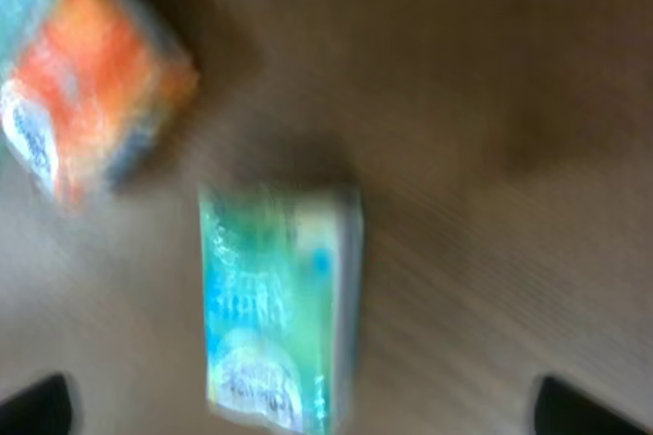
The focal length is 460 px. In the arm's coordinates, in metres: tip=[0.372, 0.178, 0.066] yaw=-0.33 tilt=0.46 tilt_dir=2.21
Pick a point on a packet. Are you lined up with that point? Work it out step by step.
Packet: at (100, 80)
Spot straight below the gripper: (377, 297)
Error right in the picture ≈ -0.091 m
Error up in the picture ≈ 0.074 m
Picture right, in the arm's axes = (cos(yaw), sin(yaw)) = (cos(-0.33), sin(-0.33)) = (0.946, -0.324)
Picture up, in the arm's axes = (-sin(yaw), cos(yaw)) = (0.324, 0.946)
Move = error right * picture right + error up * picture up = -0.091 * (0.946, -0.324) + 0.074 * (0.324, 0.946) = (-0.062, 0.099) m
Goal = tip + move = (0.372, 0.178) + (-0.062, 0.099) = (0.310, 0.277) m
Distance to move = sqrt((-0.062)^2 + 0.099^2) = 0.117 m
Lined up (within 0.02 m)? 0.117 >= 0.02, so no
